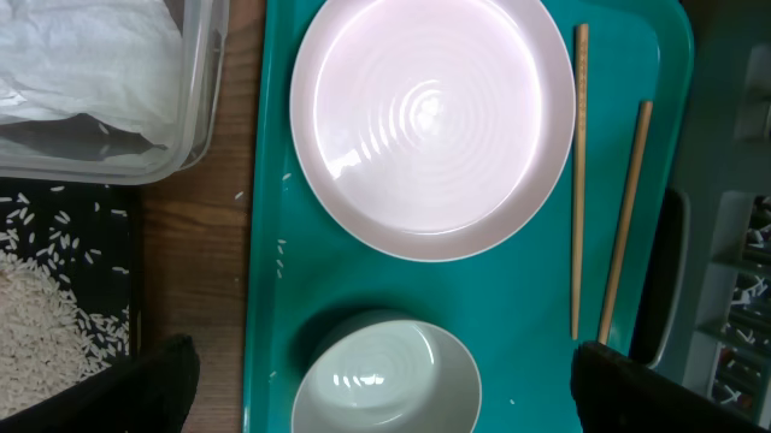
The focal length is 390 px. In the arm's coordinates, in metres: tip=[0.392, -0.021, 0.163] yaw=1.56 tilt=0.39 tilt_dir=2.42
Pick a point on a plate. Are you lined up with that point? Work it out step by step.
Plate: at (431, 100)
Spot straight below the gripper: (318, 228)
Error right in the image ≈ 0.073 m
Error up in the image ≈ 0.084 m
Image right, in the arm's axes = (cos(yaw), sin(yaw)) = (cos(1.56), sin(1.56)) = (0.011, 1.000)
Image up, in the arm's axes = (-sin(yaw), cos(yaw)) = (-1.000, 0.011)
Move = error right * image right + error up * image up = 0.073 * (0.011, 1.000) + 0.084 * (-1.000, 0.011) = (-0.083, 0.074) m
New position = tip + move = (0.392, -0.021) + (-0.083, 0.074) = (0.309, 0.053) m
Distance to move = sqrt((-0.083)^2 + 0.074^2) = 0.111 m
Lined up (within 0.02 m)? 0.111 >= 0.02, so no
